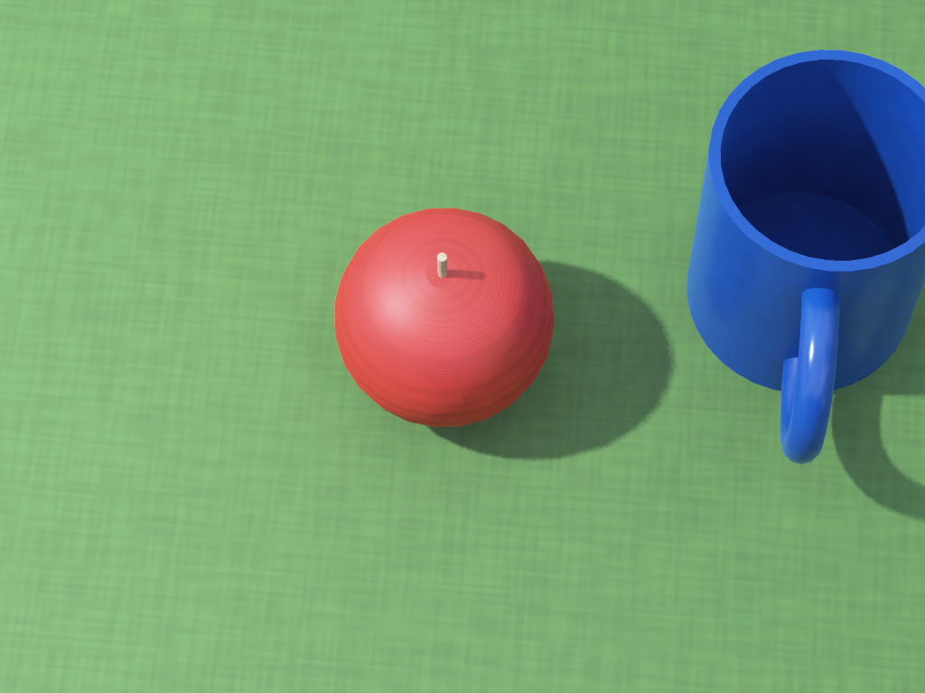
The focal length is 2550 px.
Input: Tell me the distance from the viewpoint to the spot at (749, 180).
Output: 728 mm.
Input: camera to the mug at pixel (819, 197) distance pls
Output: Somewhere near 744 mm.
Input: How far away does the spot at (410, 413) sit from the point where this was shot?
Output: Somewhere near 691 mm.
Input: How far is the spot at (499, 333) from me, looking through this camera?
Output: Estimated at 678 mm.
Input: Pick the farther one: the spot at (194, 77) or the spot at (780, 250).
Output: The spot at (194, 77) is deeper.
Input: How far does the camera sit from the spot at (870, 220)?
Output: The camera is 741 mm from the spot at (870, 220).
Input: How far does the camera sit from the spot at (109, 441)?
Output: 719 mm or so.
